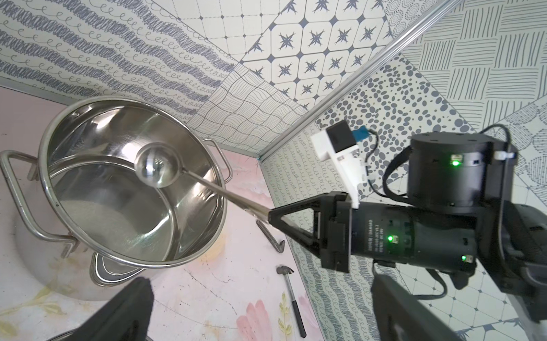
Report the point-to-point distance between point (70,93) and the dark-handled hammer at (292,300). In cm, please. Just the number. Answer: 73.0
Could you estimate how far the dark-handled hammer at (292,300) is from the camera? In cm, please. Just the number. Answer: 67.5
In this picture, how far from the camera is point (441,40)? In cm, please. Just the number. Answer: 69.3
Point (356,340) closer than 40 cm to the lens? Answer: No
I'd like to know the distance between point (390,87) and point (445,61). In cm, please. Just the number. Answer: 14.8
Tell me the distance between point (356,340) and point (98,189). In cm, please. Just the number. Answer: 78.4
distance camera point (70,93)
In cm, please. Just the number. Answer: 46.9
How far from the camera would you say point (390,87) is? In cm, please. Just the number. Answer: 76.0
